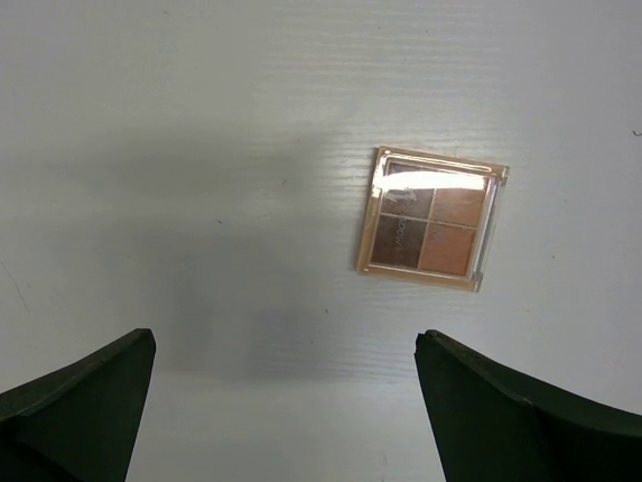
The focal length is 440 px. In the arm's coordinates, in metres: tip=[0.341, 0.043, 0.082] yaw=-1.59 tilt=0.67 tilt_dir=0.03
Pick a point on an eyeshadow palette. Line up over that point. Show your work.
Eyeshadow palette: pixel (431, 202)
Where the gripper would land: (292, 278)
Error right in the picture ≈ 0.073 m
Error up in the picture ≈ 0.041 m
Picture right, in the arm's axes = (cos(yaw), sin(yaw)) = (cos(-1.59), sin(-1.59)) = (-0.019, -1.000)
Picture up, in the arm's axes = (-sin(yaw), cos(yaw)) = (1.000, -0.019)
Move = error right × picture right + error up × picture up = 0.073 × (-0.019, -1.000) + 0.041 × (1.000, -0.019) = (0.040, -0.074) m
New position = tip + move = (0.341, 0.043) + (0.040, -0.074) = (0.381, -0.031) m
Distance to move = √(0.040² + (-0.074)²) = 0.084 m
Lined up before moving (within 0.02 m)? 0.084 ≥ 0.02, so no
